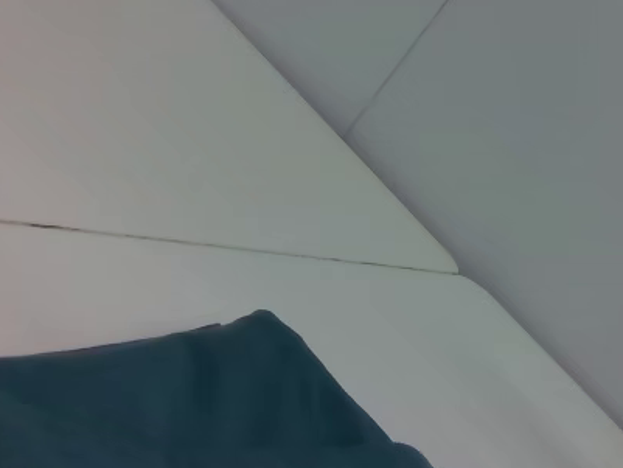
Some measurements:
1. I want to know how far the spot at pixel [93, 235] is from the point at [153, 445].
around 13.5 cm
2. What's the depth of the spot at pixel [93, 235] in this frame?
around 46.1 cm
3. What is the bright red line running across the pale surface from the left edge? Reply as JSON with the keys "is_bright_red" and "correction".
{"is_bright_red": false, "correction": "The line is thin and dark, not bright red, and looks like a seam where two pale surfaces meet."}
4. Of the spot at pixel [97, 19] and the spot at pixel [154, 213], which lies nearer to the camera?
the spot at pixel [154, 213]
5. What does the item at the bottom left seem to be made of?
Soft fabric
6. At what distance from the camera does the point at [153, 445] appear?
around 36.0 cm
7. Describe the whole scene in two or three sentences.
Two pale tabletops appear to be pushed together, with a thin seam between them. A dark blue-green cloth lies at the lower left, and a grey floor with a line across it shows at the upper right.
